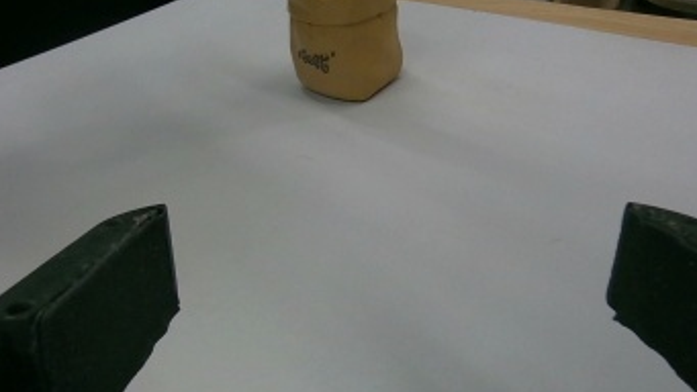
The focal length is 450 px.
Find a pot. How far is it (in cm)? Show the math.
Position in the image: (346, 37)
Edges: (288, 26), (398, 15)
Apparent size = sqrt((398 - 288)**2 + (26 - 15)**2) = 111 px
Physical size ~ 7.7 cm
Distance = focal length * physical size / apparent size = 450 * 7.7 / 111 = 31.2 cm
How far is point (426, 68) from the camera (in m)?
0.35
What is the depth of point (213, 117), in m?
0.34
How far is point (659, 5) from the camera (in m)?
1.59
